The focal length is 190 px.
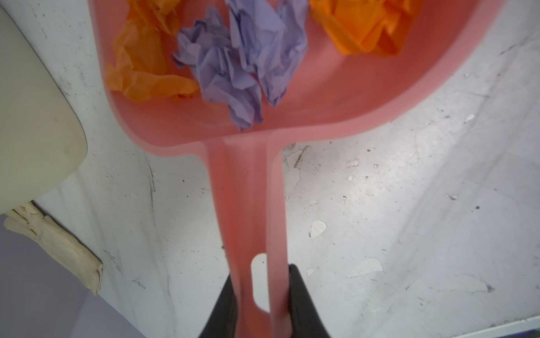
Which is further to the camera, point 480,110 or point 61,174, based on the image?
point 61,174

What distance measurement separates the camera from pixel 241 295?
0.251 feet

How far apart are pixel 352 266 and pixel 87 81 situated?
0.281 metres

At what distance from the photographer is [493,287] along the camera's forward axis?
0.127m

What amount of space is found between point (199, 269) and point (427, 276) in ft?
0.726

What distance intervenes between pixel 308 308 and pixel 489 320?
0.160 metres

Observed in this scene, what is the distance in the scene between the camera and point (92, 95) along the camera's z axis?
181 mm

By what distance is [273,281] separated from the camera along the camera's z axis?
0.069 m

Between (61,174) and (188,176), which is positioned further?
(61,174)

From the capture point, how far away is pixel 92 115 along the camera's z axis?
0.192 meters

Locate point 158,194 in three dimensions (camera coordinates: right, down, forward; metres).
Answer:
(-0.119, 0.025, 0.204)

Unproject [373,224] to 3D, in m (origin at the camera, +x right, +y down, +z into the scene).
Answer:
(0.072, 0.037, 0.138)

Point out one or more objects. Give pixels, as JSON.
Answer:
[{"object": "pink dustpan", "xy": [337, 96]}]

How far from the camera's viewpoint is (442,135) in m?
0.106

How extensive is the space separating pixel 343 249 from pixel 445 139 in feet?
0.311

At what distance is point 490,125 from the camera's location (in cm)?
9.8

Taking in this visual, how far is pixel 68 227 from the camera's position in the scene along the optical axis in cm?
31.8
